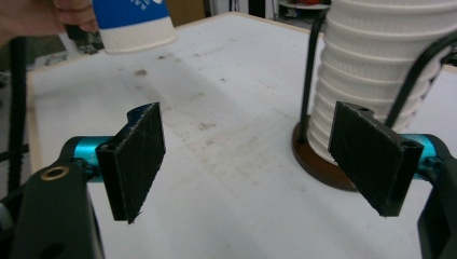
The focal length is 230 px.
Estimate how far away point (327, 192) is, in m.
0.202
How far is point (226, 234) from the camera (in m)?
0.182
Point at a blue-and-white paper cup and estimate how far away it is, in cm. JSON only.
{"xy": [135, 25], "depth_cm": 21.3}
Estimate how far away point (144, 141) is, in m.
0.092
